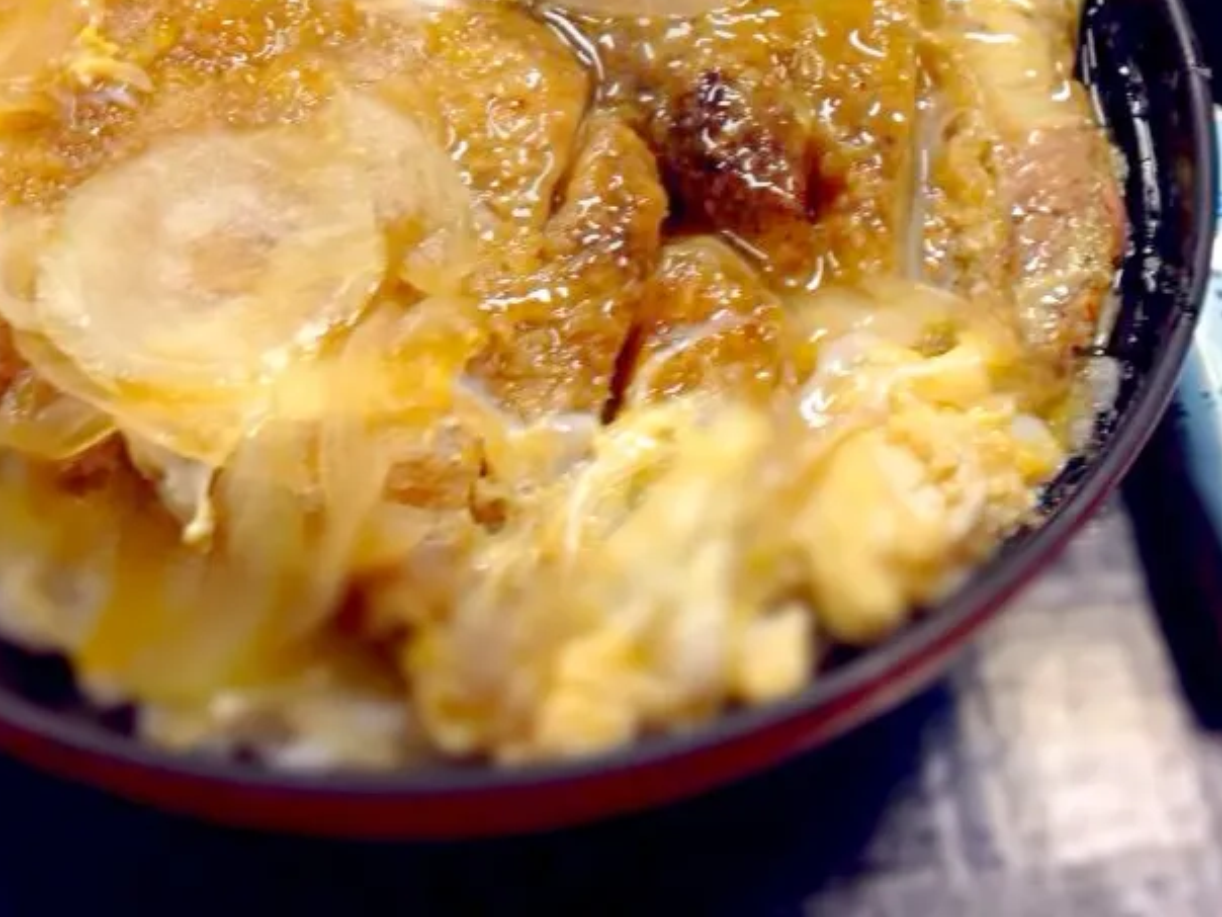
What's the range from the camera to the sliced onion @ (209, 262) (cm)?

Maybe 23.3 cm.

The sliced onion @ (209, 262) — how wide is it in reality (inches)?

I'd estimate 1.5 in.

